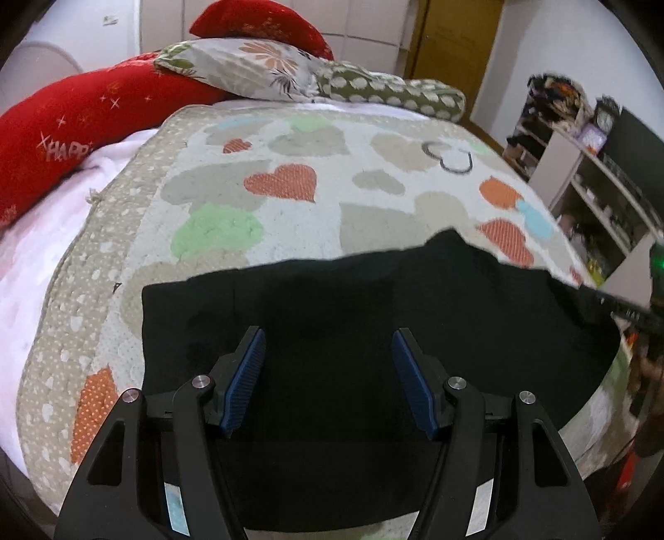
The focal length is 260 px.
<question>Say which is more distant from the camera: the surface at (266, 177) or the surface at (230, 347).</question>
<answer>The surface at (266, 177)</answer>
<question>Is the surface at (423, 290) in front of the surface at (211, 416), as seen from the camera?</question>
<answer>No</answer>
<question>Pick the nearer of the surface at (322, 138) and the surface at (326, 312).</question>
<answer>The surface at (326, 312)</answer>
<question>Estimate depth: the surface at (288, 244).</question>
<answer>235 mm</answer>
